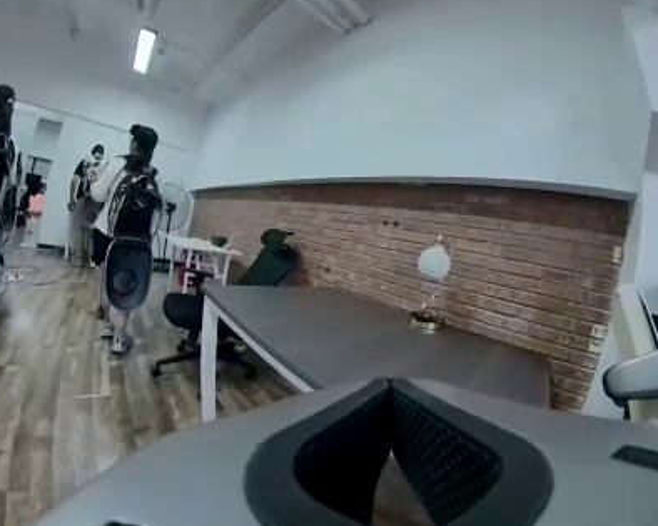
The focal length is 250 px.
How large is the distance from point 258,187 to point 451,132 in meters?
2.075

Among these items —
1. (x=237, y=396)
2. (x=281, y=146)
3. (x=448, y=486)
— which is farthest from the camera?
(x=281, y=146)

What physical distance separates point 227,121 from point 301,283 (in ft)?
9.788

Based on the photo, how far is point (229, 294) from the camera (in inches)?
39.43

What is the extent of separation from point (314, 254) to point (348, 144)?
0.770m

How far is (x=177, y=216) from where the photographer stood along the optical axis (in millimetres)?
4485

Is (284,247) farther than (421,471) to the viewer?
Yes

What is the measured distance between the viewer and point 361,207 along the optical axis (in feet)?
4.923

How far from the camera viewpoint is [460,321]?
100.7 centimetres

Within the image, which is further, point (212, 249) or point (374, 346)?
point (212, 249)

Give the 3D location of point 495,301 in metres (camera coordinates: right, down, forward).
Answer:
(0.686, 0.169, 0.899)

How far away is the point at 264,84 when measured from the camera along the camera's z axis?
2.659 metres

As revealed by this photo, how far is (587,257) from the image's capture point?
639 mm

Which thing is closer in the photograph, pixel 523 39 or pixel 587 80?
pixel 587 80

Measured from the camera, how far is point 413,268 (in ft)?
3.968

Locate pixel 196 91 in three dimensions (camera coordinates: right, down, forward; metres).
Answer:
(-2.522, -3.003, 3.944)

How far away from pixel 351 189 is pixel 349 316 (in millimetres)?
903

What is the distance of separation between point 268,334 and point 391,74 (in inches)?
60.46

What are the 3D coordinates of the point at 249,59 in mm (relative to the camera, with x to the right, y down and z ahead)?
(-1172, -2629, 2821)

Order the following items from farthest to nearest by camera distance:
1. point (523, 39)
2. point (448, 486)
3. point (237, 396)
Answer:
point (237, 396) → point (523, 39) → point (448, 486)

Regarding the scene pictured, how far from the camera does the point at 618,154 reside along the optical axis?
0.468 meters

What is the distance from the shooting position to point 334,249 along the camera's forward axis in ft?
5.400

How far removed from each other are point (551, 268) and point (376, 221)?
0.931 metres
